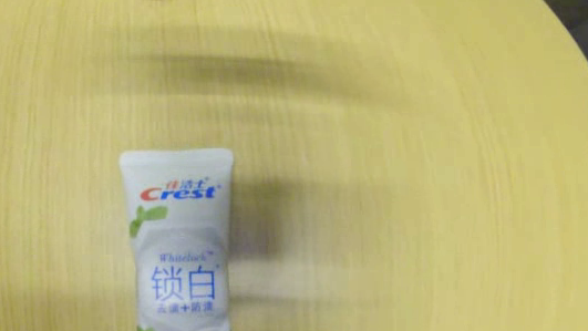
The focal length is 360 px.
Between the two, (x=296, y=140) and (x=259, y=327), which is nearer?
(x=259, y=327)

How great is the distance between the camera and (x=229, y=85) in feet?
0.573

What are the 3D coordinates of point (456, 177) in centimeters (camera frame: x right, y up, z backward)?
(9.6, -0.3, -19.3)

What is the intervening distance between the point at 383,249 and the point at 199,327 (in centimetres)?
9.7

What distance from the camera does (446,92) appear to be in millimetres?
212

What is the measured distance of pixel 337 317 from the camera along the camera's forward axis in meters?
0.153

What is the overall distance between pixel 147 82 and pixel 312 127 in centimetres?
8.5

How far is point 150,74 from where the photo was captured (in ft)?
0.547

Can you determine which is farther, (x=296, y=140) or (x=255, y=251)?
(x=296, y=140)

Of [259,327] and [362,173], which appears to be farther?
[362,173]

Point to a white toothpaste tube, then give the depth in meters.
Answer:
[178, 317], 0.111 meters

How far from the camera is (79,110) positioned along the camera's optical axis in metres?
0.152

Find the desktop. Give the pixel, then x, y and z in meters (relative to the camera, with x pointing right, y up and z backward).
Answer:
[403,195], at (0.057, -0.015, -0.179)

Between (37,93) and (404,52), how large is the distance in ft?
0.706

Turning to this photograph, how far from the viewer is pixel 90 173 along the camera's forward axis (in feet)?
0.472

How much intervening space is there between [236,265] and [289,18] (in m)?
0.160

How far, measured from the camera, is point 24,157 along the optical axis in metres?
0.138

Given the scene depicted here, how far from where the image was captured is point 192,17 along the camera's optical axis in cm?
18.5

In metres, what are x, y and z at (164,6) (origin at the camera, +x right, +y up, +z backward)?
(-0.065, 0.111, -0.185)
